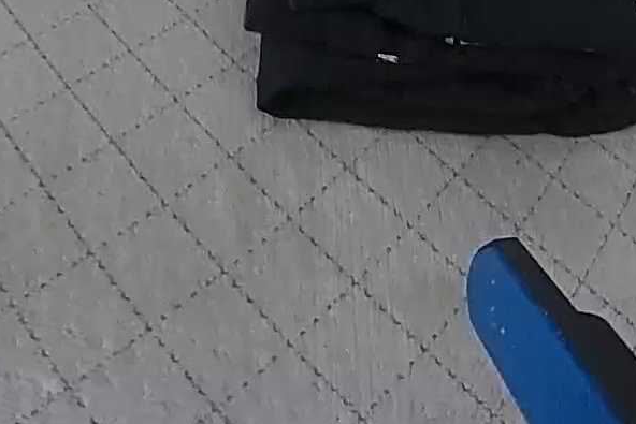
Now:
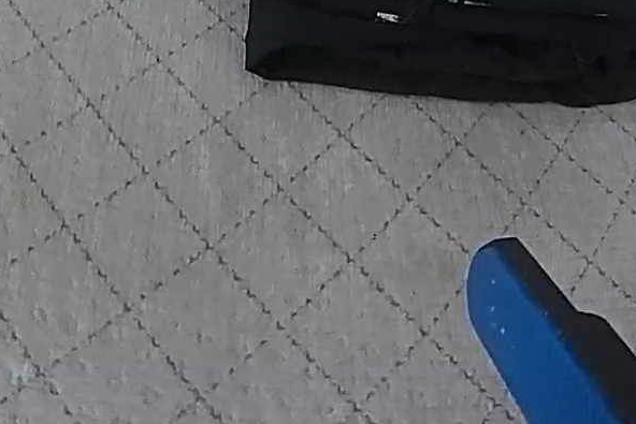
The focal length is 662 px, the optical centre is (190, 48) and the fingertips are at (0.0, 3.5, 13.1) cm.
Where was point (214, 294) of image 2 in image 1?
[229, 314]
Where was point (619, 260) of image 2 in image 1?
[610, 280]
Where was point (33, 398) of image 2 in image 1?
[62, 410]
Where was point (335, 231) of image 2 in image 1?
[341, 256]
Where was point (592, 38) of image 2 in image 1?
[583, 70]
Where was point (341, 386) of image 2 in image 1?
[347, 398]
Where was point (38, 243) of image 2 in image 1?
[66, 268]
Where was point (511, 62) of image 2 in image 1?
[506, 96]
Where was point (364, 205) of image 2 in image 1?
[368, 232]
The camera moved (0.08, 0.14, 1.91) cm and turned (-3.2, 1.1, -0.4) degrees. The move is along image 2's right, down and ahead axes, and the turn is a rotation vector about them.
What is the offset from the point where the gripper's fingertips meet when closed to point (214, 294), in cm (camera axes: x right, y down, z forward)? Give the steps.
Match in image 1: (229, 314)
Lens distortion: too large to triangulate
Estimated depth ≈ 19.6 cm
Right of the camera ≈ 0.7 cm
Down from the camera ≈ 7.7 cm
From the fingertips = (right, down, depth) − fingertips = (0.7, 7.7, 19.6) − (0.0, 3.5, 13.1) = (0.7, 4.2, 6.5) cm
Between the fingers? no
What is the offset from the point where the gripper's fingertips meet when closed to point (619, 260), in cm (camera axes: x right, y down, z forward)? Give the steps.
Match in image 1: (610, 280)
Lens distortion: large, but it has little effect on this depth
With the camera's turn undone = (610, 280) rotated by (3.2, -1.1, 0.4) degrees = (584, 240)
Disparity in x = 584 − 619 = -35 px
Pixels from centre = 584 − 190 = 394 px
Depth = (focal length × move right − pixels from centre × move ahead) / disparity = (662 × 0.08 − 394 × 1.91) / (-35) = (52.96 − 752.54) / (-35) = -699.58 / (-35) = 20.0 cm
Right of the camera ≈ 16.0 cm
Down from the camera ≈ 7.9 cm
From the fingertips = (right, down, depth) − fingertips = (16.0, 7.9, 20.0) − (0.0, 3.5, 13.1) = (16.0, 4.4, 6.9) cm
Between the fingers? no
